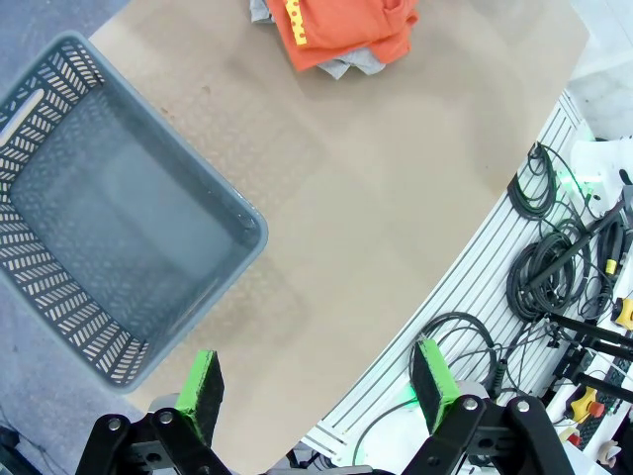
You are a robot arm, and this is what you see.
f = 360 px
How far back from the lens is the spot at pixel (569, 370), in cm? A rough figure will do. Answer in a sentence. The spot at pixel (569, 370) has a depth from the camera of 73 cm.
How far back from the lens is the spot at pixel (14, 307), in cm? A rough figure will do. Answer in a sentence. The spot at pixel (14, 307) has a depth from the camera of 107 cm.
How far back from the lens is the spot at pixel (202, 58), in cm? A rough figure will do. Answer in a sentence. The spot at pixel (202, 58) has a depth from the camera of 40 cm.
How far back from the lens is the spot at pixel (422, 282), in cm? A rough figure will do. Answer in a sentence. The spot at pixel (422, 282) has a depth from the camera of 49 cm.
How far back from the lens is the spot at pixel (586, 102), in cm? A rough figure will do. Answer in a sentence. The spot at pixel (586, 102) has a depth from the camera of 149 cm.
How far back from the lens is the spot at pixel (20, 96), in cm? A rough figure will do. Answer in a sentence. The spot at pixel (20, 96) has a depth from the camera of 26 cm.
